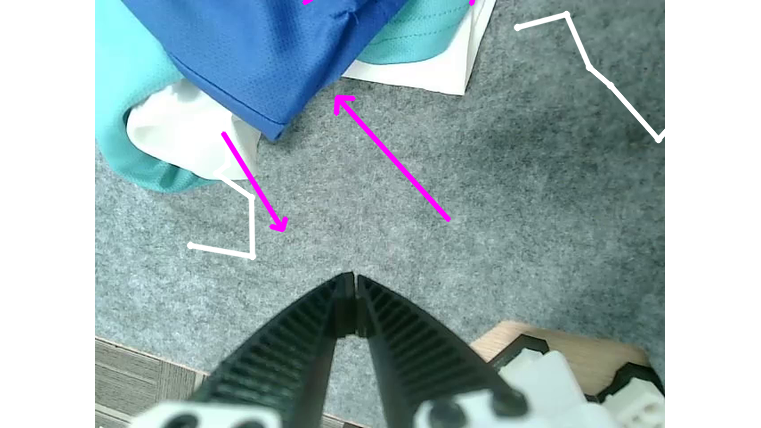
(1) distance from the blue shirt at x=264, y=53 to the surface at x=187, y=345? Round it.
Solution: It comes to 20cm.
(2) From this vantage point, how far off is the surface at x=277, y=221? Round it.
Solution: The camera is 23cm from the surface at x=277, y=221.
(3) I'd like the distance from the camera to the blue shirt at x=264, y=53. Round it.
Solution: Looks like 14cm.
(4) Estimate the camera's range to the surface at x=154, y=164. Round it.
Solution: Somewhere near 19cm.
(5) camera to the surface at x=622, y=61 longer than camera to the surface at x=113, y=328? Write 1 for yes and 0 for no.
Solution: 0
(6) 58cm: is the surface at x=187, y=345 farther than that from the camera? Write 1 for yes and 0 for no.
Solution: 0
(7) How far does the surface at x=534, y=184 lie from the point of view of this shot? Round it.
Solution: Somewhere near 20cm.
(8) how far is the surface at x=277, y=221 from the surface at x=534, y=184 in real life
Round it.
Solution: Approximately 14cm.
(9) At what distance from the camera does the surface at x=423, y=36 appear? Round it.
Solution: I'd estimate 18cm.
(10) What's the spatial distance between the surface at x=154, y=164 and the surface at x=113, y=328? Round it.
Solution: approx 15cm
